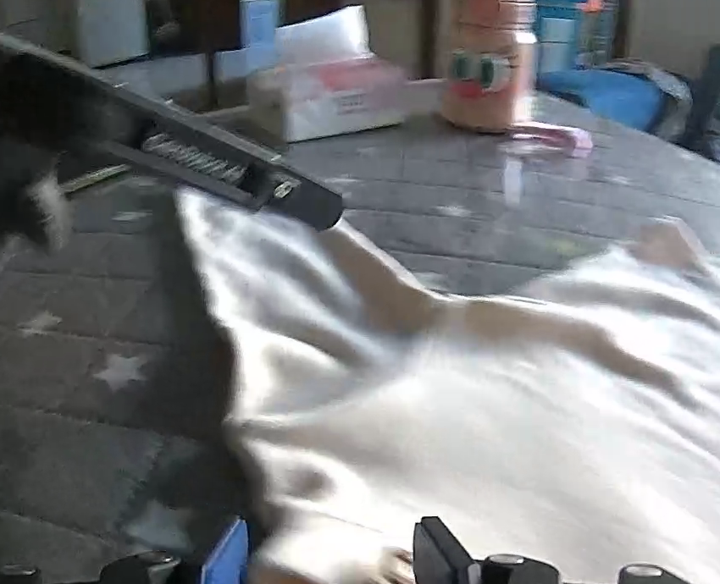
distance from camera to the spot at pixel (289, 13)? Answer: The spot at pixel (289, 13) sits 120.7 inches from the camera.
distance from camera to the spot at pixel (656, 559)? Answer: The spot at pixel (656, 559) sits 7.3 inches from the camera.
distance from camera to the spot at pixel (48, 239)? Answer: The spot at pixel (48, 239) sits 7.4 inches from the camera.
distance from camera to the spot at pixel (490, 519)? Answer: The spot at pixel (490, 519) sits 7.8 inches from the camera.
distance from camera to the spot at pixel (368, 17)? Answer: The spot at pixel (368, 17) sits 117.2 inches from the camera.
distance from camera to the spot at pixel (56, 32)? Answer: The spot at pixel (56, 32) sits 158.9 inches from the camera.
